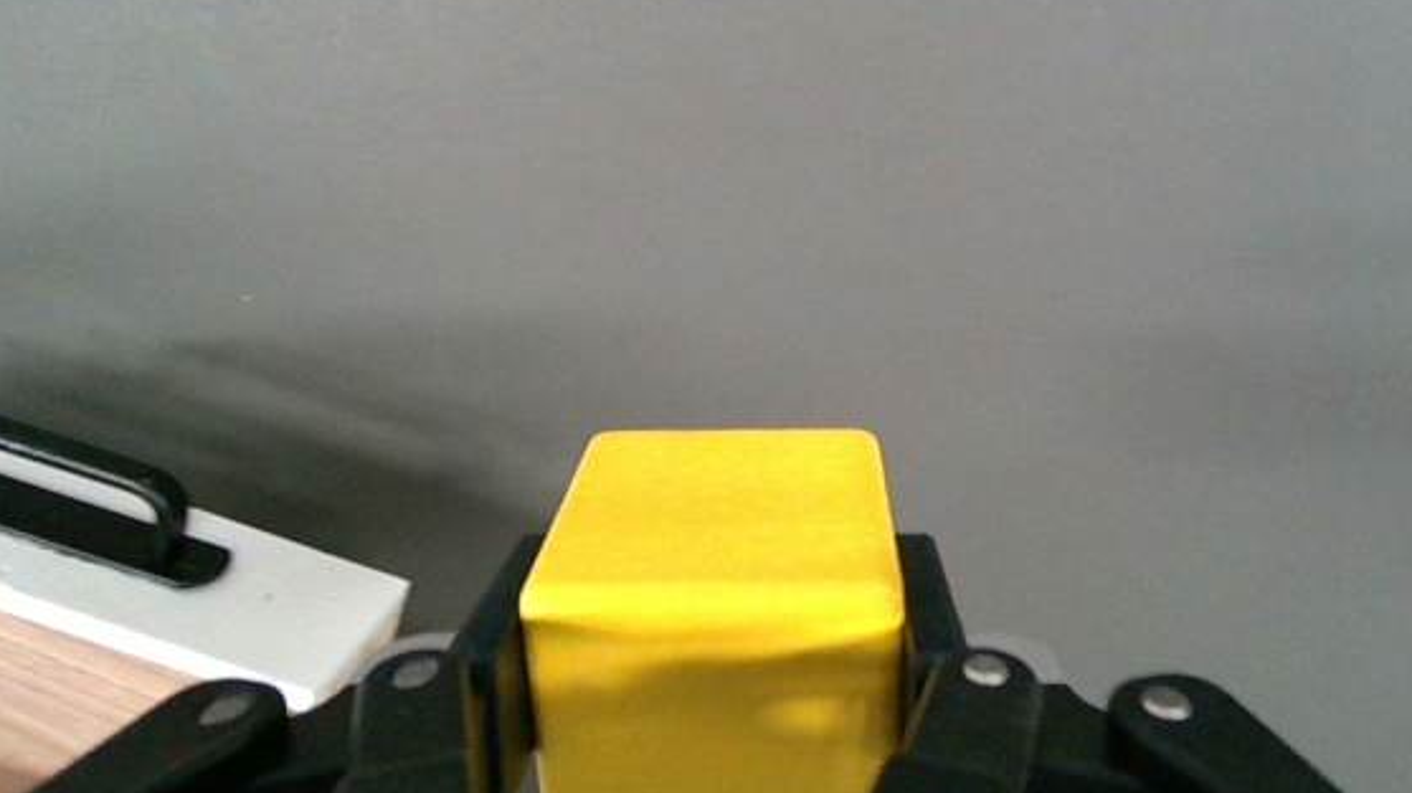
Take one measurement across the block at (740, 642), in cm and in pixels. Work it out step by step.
Physical size: about 4.8 cm
Edges: (526, 642), (911, 642)
Size in the image = 911 - 526 = 385 px
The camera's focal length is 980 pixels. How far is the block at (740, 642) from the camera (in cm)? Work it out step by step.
Distance from the camera = focal length * physical size / size in the image = 980 * 4.8 / 385 = 12.2 cm
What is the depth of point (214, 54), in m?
0.489
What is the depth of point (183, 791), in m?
0.096
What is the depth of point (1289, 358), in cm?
48.7
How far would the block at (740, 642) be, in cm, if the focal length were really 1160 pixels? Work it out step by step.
Distance from the camera = focal length * physical size / size in the image = 1160 * 4.8 / 385 = 14.5 cm
